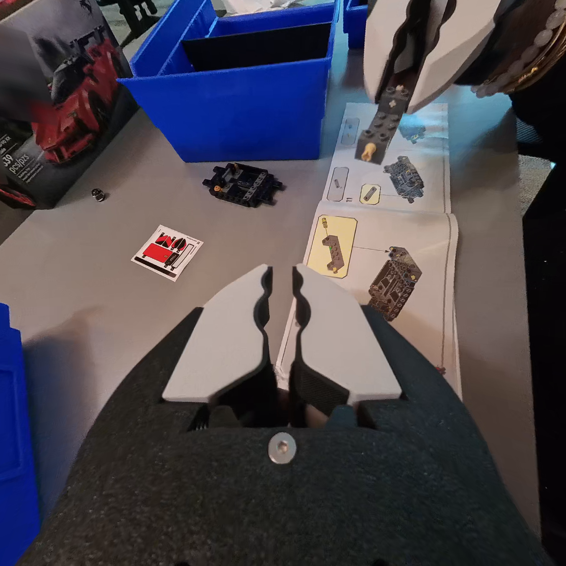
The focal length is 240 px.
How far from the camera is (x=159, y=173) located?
32.6 centimetres

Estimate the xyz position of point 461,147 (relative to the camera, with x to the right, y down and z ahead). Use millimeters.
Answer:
(203, -154, 270)

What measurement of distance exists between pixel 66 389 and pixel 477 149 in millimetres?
475

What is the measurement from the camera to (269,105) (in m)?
0.239

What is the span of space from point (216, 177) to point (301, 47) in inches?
7.83

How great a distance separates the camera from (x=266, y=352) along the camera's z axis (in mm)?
76

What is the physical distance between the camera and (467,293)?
7.75 inches

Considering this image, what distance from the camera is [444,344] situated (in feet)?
0.594

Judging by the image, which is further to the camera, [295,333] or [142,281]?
[142,281]

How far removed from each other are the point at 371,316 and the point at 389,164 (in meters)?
0.250

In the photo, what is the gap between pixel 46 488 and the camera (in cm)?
17.5

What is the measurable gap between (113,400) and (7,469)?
17.7 centimetres

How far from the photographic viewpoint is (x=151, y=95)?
24.6 centimetres

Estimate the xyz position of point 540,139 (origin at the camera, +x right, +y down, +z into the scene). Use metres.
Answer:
(0.322, -0.180, 0.297)

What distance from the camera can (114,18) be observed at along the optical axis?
2722 millimetres

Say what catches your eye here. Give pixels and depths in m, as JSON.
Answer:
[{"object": "dark grey brick", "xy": [381, 128], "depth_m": 0.141}, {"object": "tan pin", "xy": [369, 150], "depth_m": 0.132}, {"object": "blue bin", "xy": [245, 101], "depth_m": 0.238}, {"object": "open instruction booklet", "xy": [389, 220], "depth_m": 0.230}, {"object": "grey tabletop", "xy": [76, 275], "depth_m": 0.264}, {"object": "sticker sheet", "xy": [167, 252], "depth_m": 0.261}]

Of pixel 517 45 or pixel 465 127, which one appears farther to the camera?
pixel 465 127

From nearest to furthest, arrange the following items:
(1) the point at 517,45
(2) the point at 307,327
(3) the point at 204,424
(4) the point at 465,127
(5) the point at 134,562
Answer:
(5) the point at 134,562, (3) the point at 204,424, (2) the point at 307,327, (1) the point at 517,45, (4) the point at 465,127
